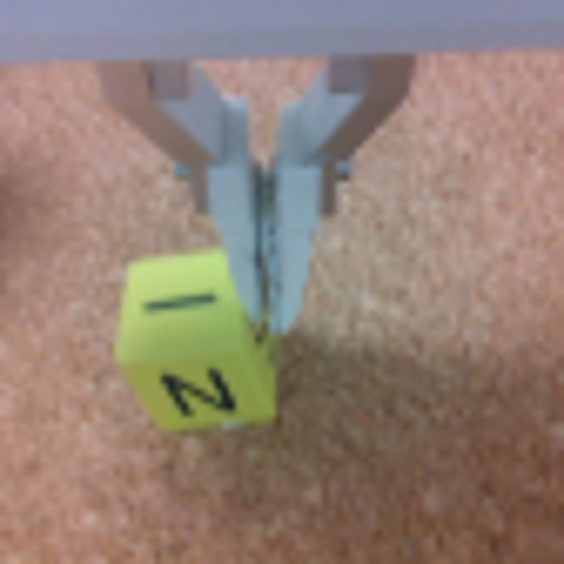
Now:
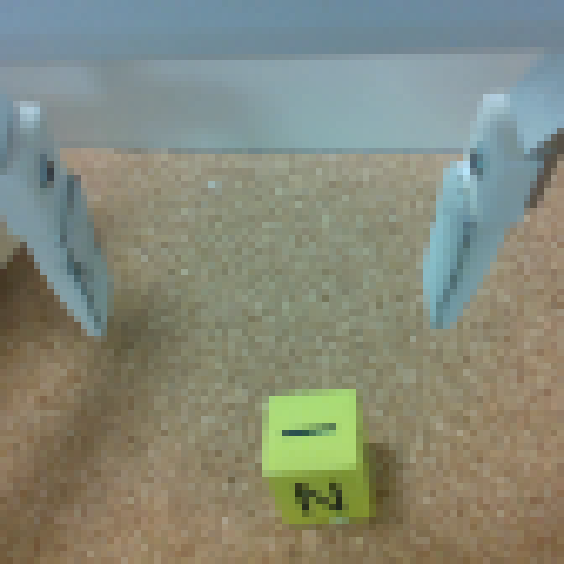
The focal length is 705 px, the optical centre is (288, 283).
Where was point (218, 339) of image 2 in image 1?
[100, 206]
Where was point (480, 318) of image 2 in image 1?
[429, 170]
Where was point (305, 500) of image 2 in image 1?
[178, 395]
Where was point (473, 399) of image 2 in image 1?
[416, 268]
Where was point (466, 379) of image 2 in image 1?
[408, 244]
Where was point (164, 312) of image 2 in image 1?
[37, 176]
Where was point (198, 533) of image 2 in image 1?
[48, 445]
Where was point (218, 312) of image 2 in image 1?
[103, 174]
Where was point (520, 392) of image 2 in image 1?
[476, 257]
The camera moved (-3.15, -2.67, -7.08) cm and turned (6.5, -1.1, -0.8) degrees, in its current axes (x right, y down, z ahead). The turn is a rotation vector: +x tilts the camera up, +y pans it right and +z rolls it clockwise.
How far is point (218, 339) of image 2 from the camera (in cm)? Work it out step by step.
Same point in image 1: (100, 206)
Lens distortion: small
With the camera's turn undone = (100, 206) rotated by (-6.5, 1.1, 0.8) degrees = (116, 284)
Parallax in x = 116 - 218 = -102 px
Pixels from centre = 116 - 288 = -172 px
Depth = (focal length * move right - pixels from centre * move ahead) / parallax = (705 * (-3.15) - (-172) * (-7.08)) / (-102) = (-2220.75 - 1217.76) / (-102) = -3438.51 / (-102) = 33.7 cm
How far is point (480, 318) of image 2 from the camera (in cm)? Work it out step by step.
Same point in image 1: (429, 170)
Lens distortion: small
With the camera's turn undone = (429, 170) rotated by (-6.5, 1.1, 0.8) degrees = (442, 253)
Parallax in y = 253 - 318 = -65 px
Pixels from centre = 253 - 283 = -30 px
Depth = (focal length * move down - pixels from centre * move ahead) / parallax = (705 * (-2.67) - (-30) * (-7.08)) / (-65) = (-1882.35 - 212.4) / (-65) = -2094.75 / (-65) = 32.2 cm
